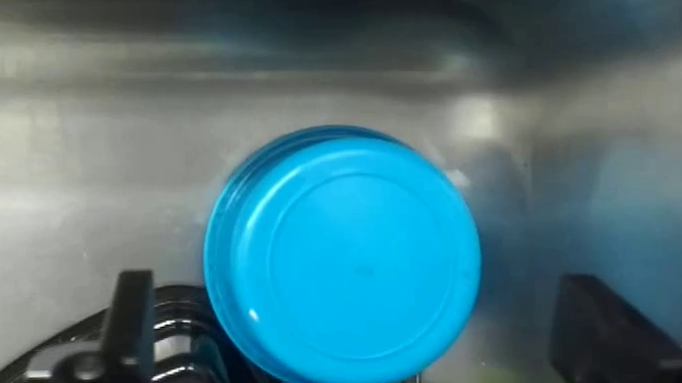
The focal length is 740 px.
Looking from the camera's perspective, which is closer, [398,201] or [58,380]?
[58,380]

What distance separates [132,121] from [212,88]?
37 mm

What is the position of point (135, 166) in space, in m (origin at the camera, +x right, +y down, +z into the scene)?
(-0.088, -0.011, 0.308)

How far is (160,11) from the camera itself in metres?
0.301

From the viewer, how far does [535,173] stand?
31.4 cm

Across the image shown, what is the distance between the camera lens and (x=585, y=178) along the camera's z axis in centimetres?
28.5

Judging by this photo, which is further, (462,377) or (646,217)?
(462,377)

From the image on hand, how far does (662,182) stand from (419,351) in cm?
10.9

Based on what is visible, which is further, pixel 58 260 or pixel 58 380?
pixel 58 260

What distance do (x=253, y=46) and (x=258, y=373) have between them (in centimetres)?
14.1

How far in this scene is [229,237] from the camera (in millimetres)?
284

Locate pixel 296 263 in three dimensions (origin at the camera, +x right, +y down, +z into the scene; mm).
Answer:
(-17, 28, 285)

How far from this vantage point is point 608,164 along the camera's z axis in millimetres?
273

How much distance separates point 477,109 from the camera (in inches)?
12.94

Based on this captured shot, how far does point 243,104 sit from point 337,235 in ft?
0.241

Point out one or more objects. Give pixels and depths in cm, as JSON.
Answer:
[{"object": "cyan plastic pan", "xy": [358, 262], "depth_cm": 29.2}]

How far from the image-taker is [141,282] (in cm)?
14.5

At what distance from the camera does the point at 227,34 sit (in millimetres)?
311
